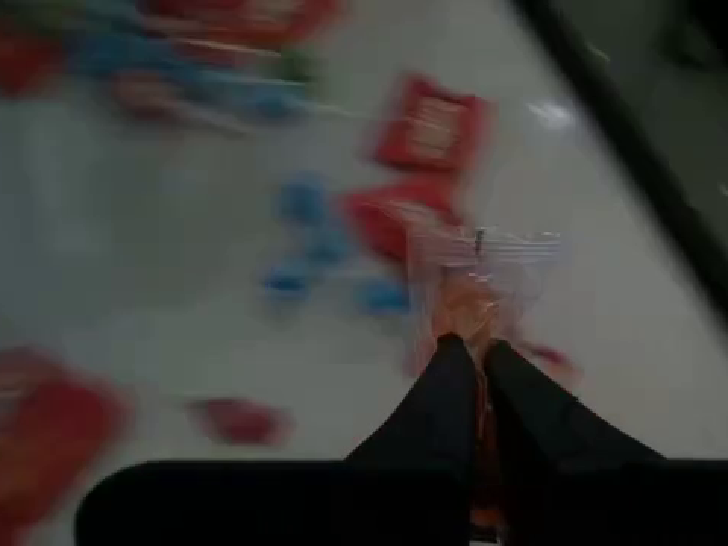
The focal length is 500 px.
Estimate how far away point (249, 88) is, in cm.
32.8
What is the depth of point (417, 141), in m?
0.336
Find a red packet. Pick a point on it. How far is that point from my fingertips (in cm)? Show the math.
Where the fingertips would meet: pixel (478, 360), depth ≈ 10.9 cm
Red packet: pixel (431, 137), depth ≈ 34.0 cm
Forward = object depth − fingertip depth = 34.0 − 10.9 = 23.1 cm
Right of the fingertips ≈ -1.0 cm
Down from the fingertips ≈ -11.4 cm
Distance = √(forward² + right² + down²) = √(23.1² + (-1.0)² + (-11.4)²) = 25.8 cm
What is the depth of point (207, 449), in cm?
23.6
